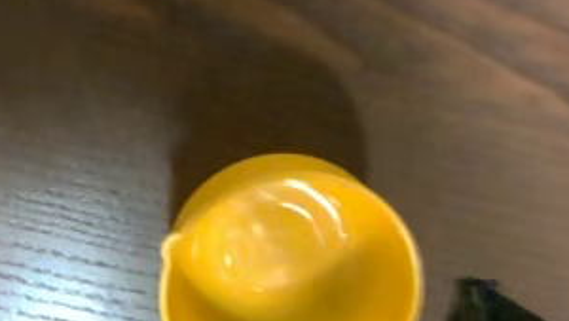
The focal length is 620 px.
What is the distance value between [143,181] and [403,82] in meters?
0.081

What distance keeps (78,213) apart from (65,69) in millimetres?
41

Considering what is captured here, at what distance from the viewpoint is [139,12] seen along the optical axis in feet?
0.542

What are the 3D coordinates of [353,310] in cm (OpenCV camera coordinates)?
(1.8, 4.1, 17.9)

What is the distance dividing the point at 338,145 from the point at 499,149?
0.050 m

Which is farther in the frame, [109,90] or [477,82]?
[477,82]

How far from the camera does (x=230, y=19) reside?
17.1 cm

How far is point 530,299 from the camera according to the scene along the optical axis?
0.680 ft

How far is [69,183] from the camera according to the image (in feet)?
0.551

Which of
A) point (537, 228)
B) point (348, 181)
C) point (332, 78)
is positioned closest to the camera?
point (348, 181)

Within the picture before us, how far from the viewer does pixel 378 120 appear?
187mm

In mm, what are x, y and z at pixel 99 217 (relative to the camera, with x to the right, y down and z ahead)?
(-53, 16, 172)

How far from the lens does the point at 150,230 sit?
6.94 inches

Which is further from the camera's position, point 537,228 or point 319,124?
point 537,228

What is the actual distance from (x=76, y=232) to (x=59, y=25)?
5.8cm

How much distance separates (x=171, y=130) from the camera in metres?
0.172

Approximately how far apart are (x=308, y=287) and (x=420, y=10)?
0.286ft

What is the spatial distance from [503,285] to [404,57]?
0.078 m

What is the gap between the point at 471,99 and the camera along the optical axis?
19.3cm

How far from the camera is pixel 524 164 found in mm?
200

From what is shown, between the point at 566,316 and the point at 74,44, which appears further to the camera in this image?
the point at 566,316

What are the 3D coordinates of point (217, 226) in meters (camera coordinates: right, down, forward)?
(-0.019, 0.018, 0.173)

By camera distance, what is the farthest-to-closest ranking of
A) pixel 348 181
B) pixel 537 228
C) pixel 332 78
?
pixel 537 228 > pixel 332 78 > pixel 348 181
